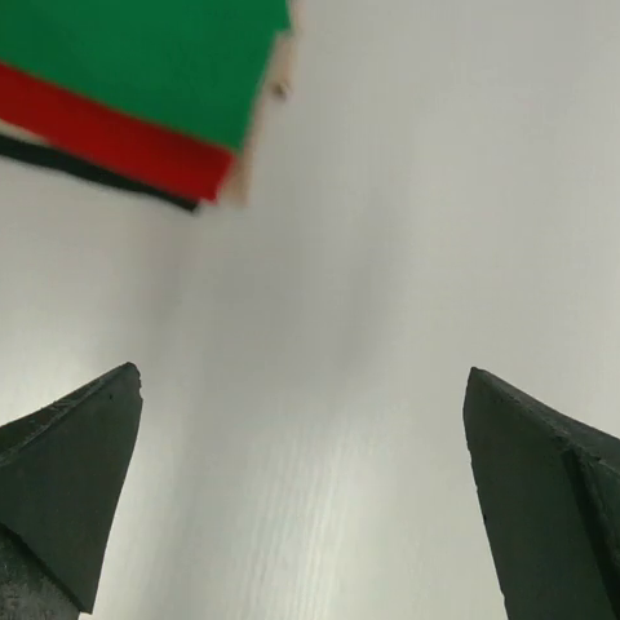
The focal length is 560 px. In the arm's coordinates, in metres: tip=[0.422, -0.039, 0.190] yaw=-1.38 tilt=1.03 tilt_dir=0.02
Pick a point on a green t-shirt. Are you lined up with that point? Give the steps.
Green t-shirt: at (123, 52)
Going straight down, the gripper lands at: (216, 378)
Error right in the image ≈ -0.055 m
Error up in the image ≈ 0.144 m
Image right, in the arm's axes = (cos(yaw), sin(yaw)) = (cos(-1.38), sin(-1.38)) = (0.190, -0.982)
Image up, in the arm's axes = (-sin(yaw), cos(yaw)) = (0.982, 0.190)
Move = error right × image right + error up × image up = -0.055 × (0.190, -0.982) + 0.144 × (0.982, 0.190) = (0.131, 0.081) m
Goal = tip + move = (0.422, -0.039) + (0.131, 0.081) = (0.553, 0.042) m
Length of the move = √(0.131² + 0.081²) = 0.154 m
Lined up (within 0.02 m)? 0.154 ≥ 0.02, so no
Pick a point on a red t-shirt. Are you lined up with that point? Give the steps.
Red t-shirt: at (7, 97)
Going straight down, the gripper lands at: (216, 378)
Error right in the image ≈ -0.101 m
Error up in the image ≈ 0.118 m
Image right, in the arm's axes = (cos(yaw), sin(yaw)) = (cos(-1.38), sin(-1.38)) = (0.190, -0.982)
Image up, in the arm's axes = (-sin(yaw), cos(yaw)) = (0.982, 0.190)
Move = error right × image right + error up × image up = -0.101 × (0.190, -0.982) + 0.118 × (0.982, 0.190) = (0.097, 0.122) m
Goal = tip + move = (0.422, -0.039) + (0.097, 0.122) = (0.519, 0.083) m
Length of the move = √(0.097² + 0.122²) = 0.156 m
Lined up (within 0.02 m)? 0.156 ≥ 0.02, so no
